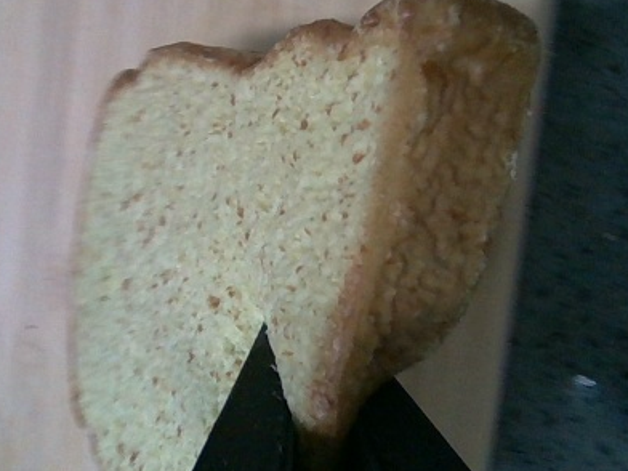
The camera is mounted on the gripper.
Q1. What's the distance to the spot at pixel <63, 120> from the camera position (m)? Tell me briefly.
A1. 0.205 m.

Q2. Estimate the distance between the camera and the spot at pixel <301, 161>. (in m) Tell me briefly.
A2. 0.088 m from the camera.

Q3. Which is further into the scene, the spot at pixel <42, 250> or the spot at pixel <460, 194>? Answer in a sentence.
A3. It's the spot at pixel <42, 250>.

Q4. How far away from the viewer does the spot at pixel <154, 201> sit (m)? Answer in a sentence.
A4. It's 0.139 m away.

